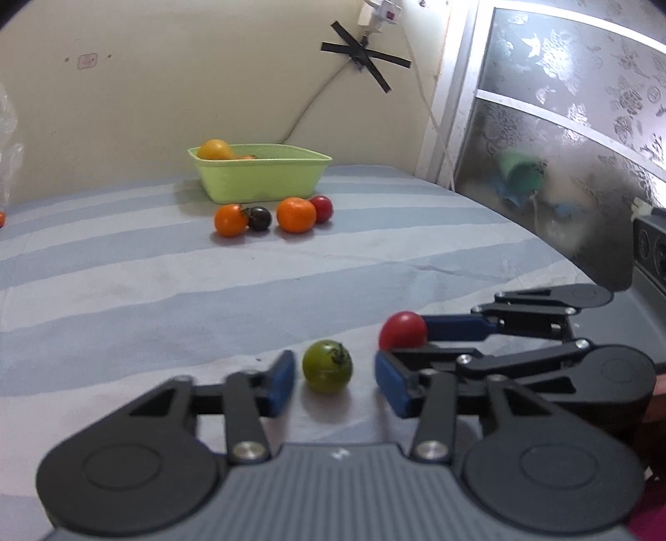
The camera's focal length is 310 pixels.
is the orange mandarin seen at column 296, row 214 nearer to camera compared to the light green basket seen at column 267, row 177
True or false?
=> true
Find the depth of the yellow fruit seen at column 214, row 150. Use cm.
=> 37.5
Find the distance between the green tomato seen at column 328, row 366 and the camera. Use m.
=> 0.146
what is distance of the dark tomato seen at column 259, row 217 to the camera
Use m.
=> 0.281
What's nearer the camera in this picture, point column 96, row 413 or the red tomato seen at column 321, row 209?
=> point column 96, row 413
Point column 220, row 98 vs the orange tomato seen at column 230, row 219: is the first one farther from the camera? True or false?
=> true
